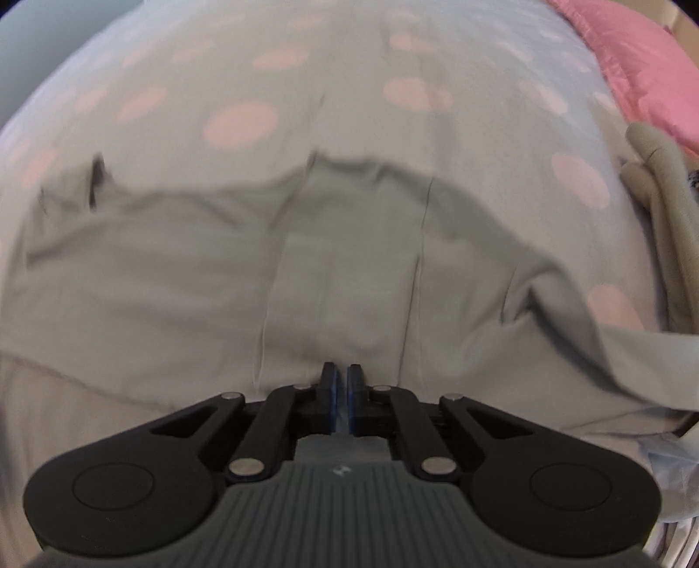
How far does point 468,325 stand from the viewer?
0.615ft

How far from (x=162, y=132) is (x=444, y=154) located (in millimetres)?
278

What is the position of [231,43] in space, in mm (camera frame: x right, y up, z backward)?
(-168, 383, -363)

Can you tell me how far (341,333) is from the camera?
0.18 meters

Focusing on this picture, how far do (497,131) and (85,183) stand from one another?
1.296 feet

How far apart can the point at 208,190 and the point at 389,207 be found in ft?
0.46

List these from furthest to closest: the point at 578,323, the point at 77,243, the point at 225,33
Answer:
1. the point at 225,33
2. the point at 77,243
3. the point at 578,323

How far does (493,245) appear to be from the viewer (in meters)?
0.20

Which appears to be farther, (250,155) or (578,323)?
(250,155)

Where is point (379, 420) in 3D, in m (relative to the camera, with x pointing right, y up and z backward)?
(0.011, -0.035, -0.090)

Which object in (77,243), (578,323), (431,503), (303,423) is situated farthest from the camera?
(77,243)

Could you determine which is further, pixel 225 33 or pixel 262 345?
pixel 225 33

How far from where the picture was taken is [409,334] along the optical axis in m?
0.18

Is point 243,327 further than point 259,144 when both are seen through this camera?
No

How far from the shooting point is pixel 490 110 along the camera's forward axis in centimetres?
27.8

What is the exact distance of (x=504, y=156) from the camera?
249 millimetres

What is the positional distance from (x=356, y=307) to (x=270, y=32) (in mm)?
471

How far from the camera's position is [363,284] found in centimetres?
19.0

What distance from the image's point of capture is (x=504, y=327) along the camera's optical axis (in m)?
0.18

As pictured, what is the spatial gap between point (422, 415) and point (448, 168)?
0.716 ft

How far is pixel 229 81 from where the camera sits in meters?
0.31

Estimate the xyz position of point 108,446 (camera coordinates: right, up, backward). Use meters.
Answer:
(-0.052, -0.033, -0.053)

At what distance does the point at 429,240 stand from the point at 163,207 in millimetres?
204
